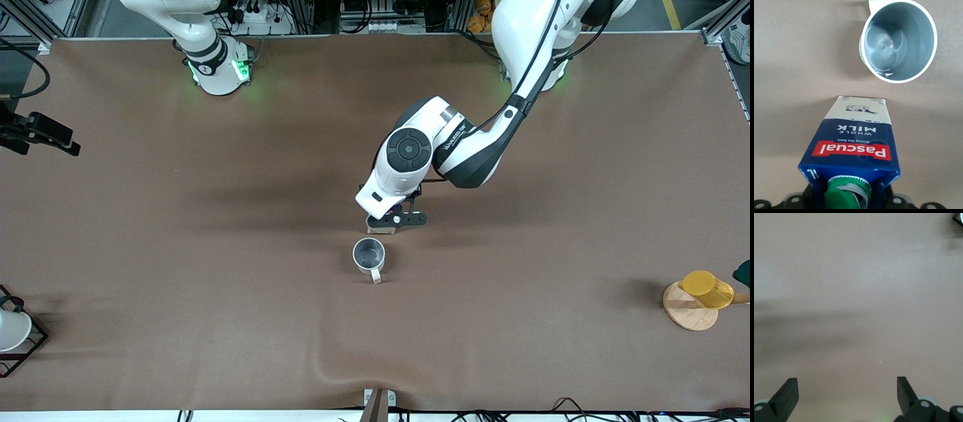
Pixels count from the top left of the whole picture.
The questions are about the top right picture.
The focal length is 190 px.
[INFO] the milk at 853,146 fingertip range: 0.047 m
